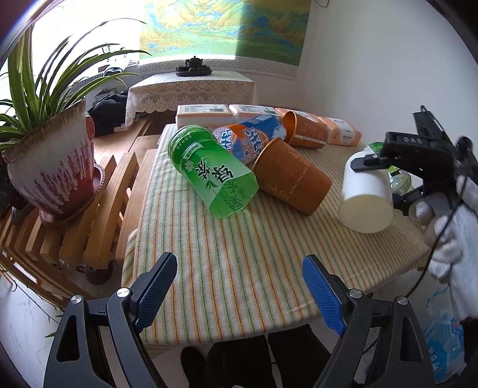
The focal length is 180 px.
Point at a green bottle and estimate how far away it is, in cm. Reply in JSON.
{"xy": [223, 182], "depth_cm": 16.6}
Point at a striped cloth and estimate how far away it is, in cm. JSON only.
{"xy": [238, 284], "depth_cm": 15.5}
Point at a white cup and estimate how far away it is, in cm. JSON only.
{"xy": [366, 210], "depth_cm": 18.2}
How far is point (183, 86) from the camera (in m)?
0.82
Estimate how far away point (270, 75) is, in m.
1.43
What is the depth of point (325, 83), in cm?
120.2
